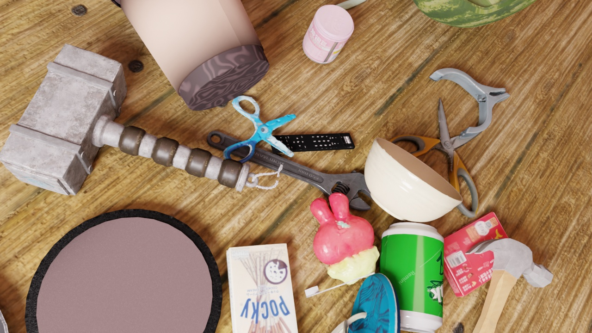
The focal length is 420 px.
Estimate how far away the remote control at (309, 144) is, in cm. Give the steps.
Opposite edges: (282, 143), (352, 140)
Actual size across the view ≈ 11.0 cm
Size in the image = sqrt((352 - 282)^2 + (143 - 140)^2) = 70 px
Depth = focal length * actual size / size in the image = 420 * 11.0 / 70 = 66.0 cm
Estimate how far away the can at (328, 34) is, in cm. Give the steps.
Opposite edges: (342, 7), (315, 62)
Actual size across the view ≈ 10.2 cm
Size in the image = sqrt((342 - 315)^2 + (62 - 7)^2) = 61 px
Depth = focal length * actual size / size in the image = 420 * 10.2 / 61 = 70.2 cm
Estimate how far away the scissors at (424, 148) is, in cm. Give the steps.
Opposite edges: (403, 135), (472, 218)
Actual size across the view ≈ 18.5 cm
Size in the image = sqrt((472 - 403)^2 + (218 - 135)^2) = 108 px
Depth = focal length * actual size / size in the image = 420 * 18.5 / 108 = 71.9 cm
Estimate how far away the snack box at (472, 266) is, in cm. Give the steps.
Opposite edges: (444, 273), (507, 237)
Actual size across the view ≈ 11.7 cm
Size in the image = sqrt((507 - 444)^2 + (273 - 237)^2) = 73 px
Depth = focal length * actual size / size in the image = 420 * 11.7 / 73 = 67.3 cm
